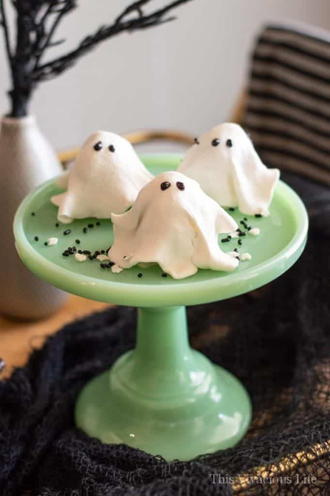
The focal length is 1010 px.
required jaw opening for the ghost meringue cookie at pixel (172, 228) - 8.3 centimeters
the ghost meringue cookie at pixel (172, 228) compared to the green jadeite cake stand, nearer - The ghost meringue cookie
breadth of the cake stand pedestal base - 13.0 centimeters
